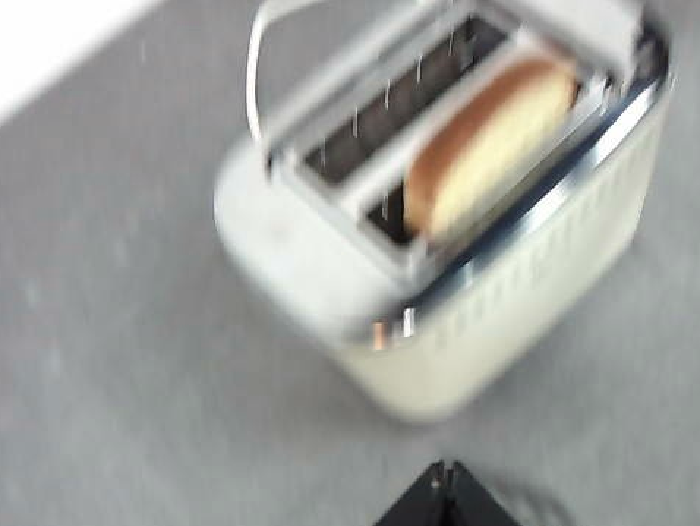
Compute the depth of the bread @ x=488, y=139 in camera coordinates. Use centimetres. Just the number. 31.0
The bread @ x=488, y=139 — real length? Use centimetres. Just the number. 12.3
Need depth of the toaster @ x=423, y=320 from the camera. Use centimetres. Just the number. 31.7
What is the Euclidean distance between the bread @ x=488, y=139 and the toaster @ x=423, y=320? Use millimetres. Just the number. 89
